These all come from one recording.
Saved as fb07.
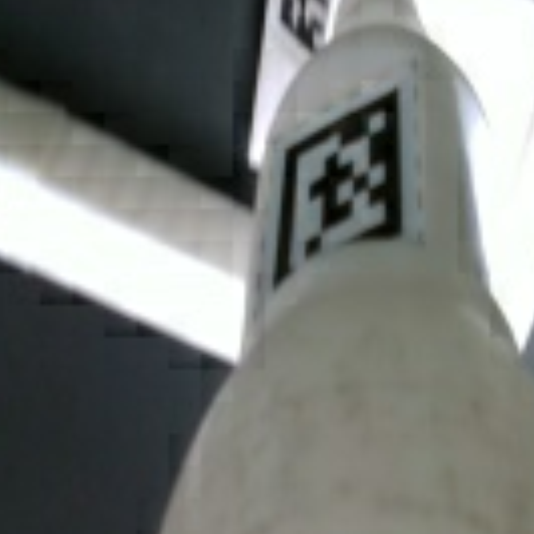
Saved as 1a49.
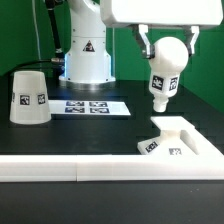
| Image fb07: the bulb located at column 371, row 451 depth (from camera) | 67 mm |
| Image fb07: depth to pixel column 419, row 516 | 64 mm |
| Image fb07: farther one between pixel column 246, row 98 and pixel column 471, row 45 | pixel column 246, row 98 |
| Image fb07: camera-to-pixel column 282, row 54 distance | 216 mm |
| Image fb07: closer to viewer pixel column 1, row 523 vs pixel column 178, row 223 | pixel column 178, row 223 |
